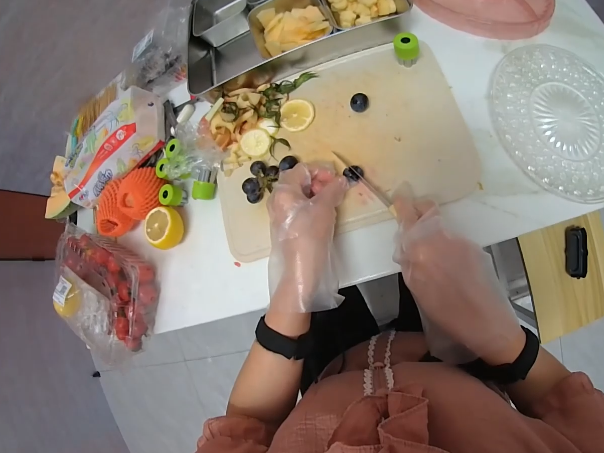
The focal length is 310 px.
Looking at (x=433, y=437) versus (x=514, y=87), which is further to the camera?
(x=514, y=87)

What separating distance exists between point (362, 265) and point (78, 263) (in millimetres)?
445

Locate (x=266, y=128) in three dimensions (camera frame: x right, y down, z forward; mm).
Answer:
(-51, -132, 403)

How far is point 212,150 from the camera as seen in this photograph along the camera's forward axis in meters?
0.402

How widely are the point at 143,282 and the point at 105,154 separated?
215 millimetres

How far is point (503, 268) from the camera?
831 mm

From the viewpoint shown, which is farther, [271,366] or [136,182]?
[136,182]

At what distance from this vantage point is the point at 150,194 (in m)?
0.413

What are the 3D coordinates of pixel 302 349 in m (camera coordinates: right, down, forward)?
(-0.003, 0.140, 0.334)

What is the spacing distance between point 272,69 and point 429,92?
0.219 meters

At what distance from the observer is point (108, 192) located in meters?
0.434

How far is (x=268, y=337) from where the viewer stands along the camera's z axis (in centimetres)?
32.0

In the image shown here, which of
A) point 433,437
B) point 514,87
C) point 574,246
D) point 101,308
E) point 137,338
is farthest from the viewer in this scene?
point 574,246

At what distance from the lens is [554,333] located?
46.6cm

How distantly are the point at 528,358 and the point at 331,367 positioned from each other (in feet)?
0.957

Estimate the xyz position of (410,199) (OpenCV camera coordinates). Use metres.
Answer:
(0.112, -0.029, 0.307)

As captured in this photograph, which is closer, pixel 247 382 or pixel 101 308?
pixel 247 382

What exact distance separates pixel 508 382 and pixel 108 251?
22.19 inches

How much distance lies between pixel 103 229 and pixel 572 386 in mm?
664

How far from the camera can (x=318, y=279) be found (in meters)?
0.303

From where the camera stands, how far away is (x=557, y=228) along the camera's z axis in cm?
50.3

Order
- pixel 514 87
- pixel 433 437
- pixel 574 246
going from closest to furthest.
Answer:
pixel 433 437, pixel 514 87, pixel 574 246

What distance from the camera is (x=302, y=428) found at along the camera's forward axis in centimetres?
22.6
